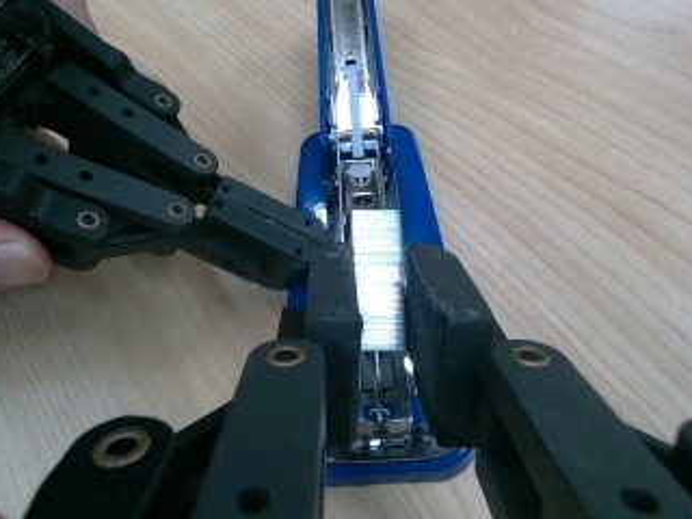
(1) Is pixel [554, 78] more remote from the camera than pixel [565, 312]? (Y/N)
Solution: Y.
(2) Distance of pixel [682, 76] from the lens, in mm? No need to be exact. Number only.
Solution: 212
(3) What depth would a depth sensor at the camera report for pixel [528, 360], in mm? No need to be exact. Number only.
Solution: 69
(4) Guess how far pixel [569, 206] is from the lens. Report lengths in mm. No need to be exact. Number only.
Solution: 181
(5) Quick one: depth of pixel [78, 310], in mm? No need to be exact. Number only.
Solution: 175
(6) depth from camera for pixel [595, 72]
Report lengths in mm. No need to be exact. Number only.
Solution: 218
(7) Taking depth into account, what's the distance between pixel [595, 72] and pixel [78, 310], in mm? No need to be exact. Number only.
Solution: 245
